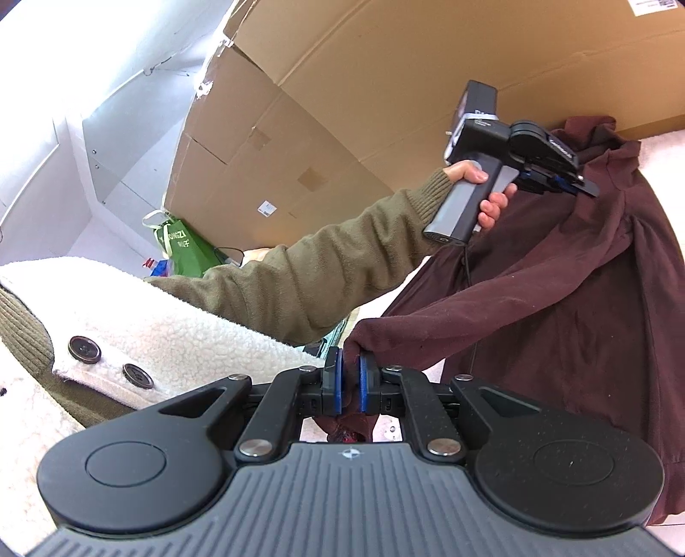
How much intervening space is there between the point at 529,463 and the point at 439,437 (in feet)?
0.07

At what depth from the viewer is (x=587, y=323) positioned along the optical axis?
0.24 metres

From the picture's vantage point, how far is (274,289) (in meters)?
0.33

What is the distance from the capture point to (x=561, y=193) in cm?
33.4

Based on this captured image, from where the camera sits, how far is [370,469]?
0.05 metres

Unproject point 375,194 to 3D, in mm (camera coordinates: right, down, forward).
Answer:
(62, -236, 780)

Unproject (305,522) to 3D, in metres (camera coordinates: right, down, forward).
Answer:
(-0.007, 0.036, 0.039)

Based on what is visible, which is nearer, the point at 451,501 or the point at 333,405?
the point at 451,501

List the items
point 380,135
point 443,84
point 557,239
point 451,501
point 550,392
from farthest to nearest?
point 380,135, point 443,84, point 557,239, point 550,392, point 451,501

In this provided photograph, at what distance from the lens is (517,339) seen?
30.4 centimetres

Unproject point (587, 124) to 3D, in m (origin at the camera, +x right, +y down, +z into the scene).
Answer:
(0.352, -0.244, 0.330)

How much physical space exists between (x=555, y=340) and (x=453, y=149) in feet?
0.69

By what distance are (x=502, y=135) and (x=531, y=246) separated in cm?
16.7

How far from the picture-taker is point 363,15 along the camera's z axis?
0.36 meters

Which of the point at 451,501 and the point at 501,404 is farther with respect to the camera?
the point at 501,404

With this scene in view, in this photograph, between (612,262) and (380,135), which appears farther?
(380,135)

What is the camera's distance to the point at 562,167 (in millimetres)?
231

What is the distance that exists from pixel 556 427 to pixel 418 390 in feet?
0.13

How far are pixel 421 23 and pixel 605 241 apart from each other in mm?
392

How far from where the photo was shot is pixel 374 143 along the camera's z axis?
2.011 feet

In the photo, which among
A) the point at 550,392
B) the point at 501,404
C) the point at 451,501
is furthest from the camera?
the point at 550,392

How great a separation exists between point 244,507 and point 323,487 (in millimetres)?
14

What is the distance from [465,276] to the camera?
41.4 cm
